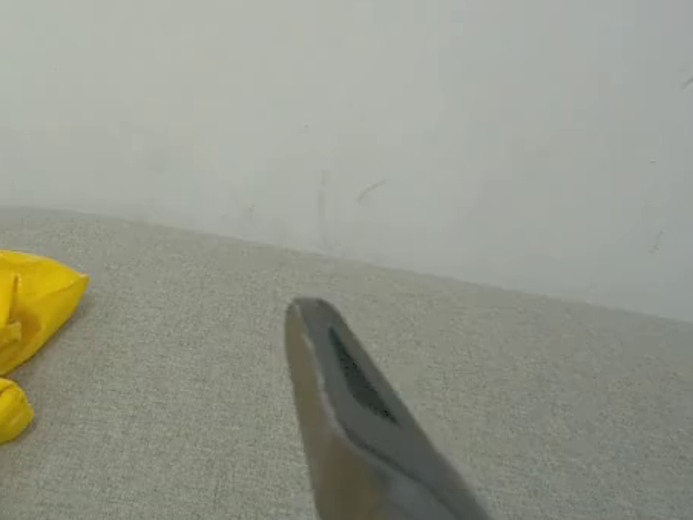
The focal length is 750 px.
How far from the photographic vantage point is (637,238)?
0.673 metres

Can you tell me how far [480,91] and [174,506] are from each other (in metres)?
0.424

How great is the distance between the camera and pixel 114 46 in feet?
1.911

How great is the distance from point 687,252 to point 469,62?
240 mm

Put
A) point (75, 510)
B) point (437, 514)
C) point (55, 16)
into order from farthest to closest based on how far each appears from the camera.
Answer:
1. point (55, 16)
2. point (75, 510)
3. point (437, 514)

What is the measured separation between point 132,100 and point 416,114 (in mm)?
229

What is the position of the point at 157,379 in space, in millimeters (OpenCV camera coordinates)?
(-88, 57, 349)

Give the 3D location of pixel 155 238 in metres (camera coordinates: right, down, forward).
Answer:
(-0.124, -0.012, 0.487)

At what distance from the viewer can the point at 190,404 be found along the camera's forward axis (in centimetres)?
33.9

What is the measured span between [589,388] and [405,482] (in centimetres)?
36.2

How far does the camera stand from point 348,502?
3.28 inches

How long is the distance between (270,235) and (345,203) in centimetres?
7.2

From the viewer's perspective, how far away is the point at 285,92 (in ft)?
1.990

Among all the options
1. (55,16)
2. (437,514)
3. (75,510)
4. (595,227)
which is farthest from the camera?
(595,227)

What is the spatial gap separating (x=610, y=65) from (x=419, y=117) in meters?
0.138

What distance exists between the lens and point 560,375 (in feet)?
1.404

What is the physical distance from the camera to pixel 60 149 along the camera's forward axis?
628 millimetres

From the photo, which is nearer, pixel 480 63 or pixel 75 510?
pixel 75 510

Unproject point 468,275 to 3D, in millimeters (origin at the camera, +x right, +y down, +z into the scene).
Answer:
(99, 14, 690)

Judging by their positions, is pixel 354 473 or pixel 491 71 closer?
pixel 354 473

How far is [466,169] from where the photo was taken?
2.101 feet

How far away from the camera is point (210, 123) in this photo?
61.8cm

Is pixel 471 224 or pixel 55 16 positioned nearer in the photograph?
pixel 55 16
